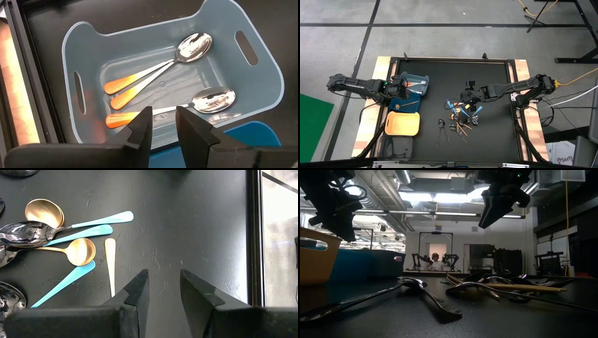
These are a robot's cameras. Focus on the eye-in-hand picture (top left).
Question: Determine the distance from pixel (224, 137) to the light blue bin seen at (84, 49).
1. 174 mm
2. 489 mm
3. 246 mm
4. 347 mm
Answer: 1

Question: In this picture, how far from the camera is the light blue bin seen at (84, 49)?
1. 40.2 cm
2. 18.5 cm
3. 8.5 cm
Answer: 2

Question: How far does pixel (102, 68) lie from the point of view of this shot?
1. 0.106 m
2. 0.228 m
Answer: 2

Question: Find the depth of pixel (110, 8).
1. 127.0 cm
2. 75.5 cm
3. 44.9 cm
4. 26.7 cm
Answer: 4

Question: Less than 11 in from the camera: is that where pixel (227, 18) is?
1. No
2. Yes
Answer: 2

